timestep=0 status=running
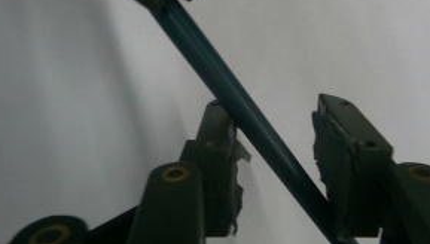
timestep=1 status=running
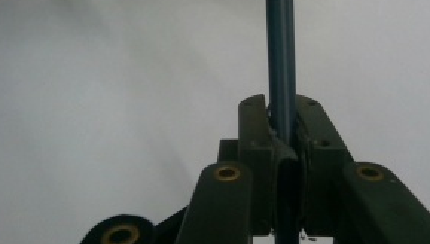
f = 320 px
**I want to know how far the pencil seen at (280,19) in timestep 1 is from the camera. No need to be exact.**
8 centimetres

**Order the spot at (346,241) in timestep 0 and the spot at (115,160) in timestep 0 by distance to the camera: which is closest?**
the spot at (346,241) in timestep 0

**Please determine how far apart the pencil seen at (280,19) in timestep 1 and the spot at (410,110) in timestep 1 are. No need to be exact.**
17 centimetres

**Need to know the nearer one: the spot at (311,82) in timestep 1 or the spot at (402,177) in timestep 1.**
the spot at (402,177) in timestep 1

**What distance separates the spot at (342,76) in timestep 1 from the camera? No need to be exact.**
22 centimetres

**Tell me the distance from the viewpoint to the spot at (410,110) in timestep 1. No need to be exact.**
21 centimetres

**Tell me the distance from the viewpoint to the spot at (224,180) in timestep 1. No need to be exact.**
7 centimetres

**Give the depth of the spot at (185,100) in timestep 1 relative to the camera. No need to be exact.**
21 centimetres

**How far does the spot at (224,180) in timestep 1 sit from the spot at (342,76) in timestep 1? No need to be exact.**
18 centimetres

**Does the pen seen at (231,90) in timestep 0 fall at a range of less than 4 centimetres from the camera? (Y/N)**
N

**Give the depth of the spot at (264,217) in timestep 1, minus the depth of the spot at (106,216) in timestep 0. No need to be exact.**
-4 centimetres

